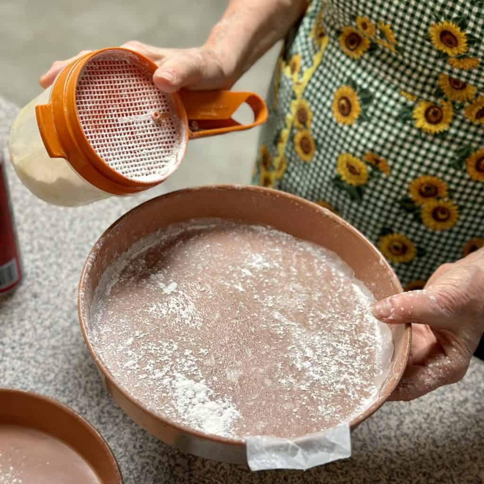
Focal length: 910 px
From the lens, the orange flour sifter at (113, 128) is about 59.0 cm away.
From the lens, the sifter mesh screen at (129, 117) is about 60.0 cm away.
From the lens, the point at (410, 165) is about 74.6 cm away.
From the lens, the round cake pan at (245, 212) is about 67.2 cm away.
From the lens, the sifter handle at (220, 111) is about 65.6 cm away.
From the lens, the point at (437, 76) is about 71.3 cm away.
